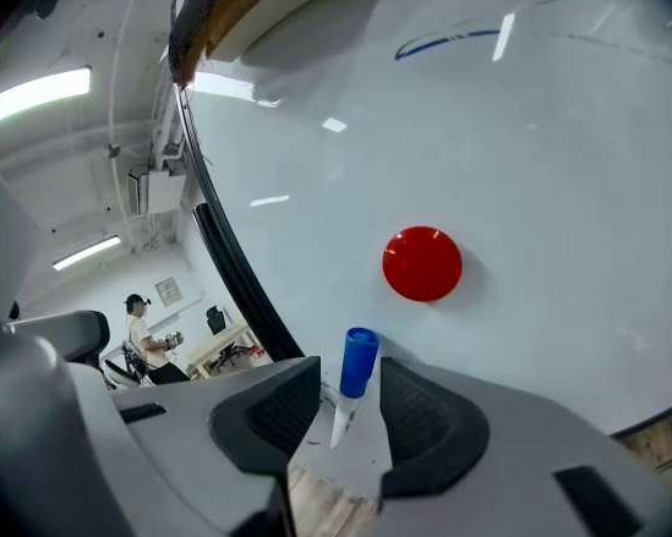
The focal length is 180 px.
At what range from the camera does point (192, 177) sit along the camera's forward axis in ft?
7.278

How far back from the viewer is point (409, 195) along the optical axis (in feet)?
0.201

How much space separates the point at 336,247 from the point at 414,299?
0.141 feet

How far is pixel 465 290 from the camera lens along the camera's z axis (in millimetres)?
61

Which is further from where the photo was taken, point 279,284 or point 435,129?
point 279,284

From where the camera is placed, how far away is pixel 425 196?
0.058 meters

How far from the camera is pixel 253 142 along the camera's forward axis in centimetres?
9.3

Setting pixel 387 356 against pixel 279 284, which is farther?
pixel 279 284

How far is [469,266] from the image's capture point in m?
0.058

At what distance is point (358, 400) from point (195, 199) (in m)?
3.358

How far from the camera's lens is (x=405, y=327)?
0.083 meters

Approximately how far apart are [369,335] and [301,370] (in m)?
0.039

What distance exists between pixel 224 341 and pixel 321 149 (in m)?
2.334

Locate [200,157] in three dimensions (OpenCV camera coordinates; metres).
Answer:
(-0.125, -0.100, 0.133)

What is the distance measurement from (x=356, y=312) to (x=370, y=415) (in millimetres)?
102

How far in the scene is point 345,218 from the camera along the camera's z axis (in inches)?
3.14

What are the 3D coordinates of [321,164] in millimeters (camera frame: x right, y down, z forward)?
(-7, -46, 76)

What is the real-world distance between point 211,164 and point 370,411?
0.239 meters

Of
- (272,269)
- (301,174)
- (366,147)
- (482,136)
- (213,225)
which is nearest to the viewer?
(482,136)

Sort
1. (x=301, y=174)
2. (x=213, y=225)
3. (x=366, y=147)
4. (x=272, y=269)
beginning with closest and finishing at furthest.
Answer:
(x=366, y=147)
(x=301, y=174)
(x=272, y=269)
(x=213, y=225)

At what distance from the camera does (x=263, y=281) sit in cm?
14.1

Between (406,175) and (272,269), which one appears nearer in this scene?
(406,175)

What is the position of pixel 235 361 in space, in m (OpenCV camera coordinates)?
(-1.914, 1.750, 3.090)
